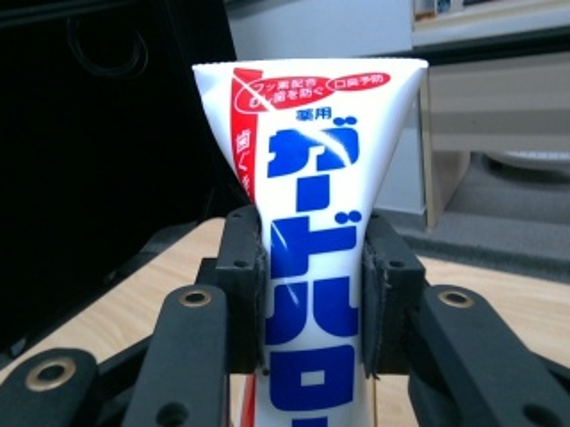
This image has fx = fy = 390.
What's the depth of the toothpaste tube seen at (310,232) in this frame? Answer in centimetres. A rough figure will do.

Roughly 9 centimetres.

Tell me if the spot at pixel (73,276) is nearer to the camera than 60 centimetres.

No

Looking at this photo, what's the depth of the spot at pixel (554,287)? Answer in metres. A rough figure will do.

0.36 metres from the camera.

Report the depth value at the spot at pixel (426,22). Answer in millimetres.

Close to 1136 millimetres.

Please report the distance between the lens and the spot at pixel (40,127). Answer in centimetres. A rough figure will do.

Looks like 116 centimetres.

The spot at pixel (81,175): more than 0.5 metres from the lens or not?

Yes

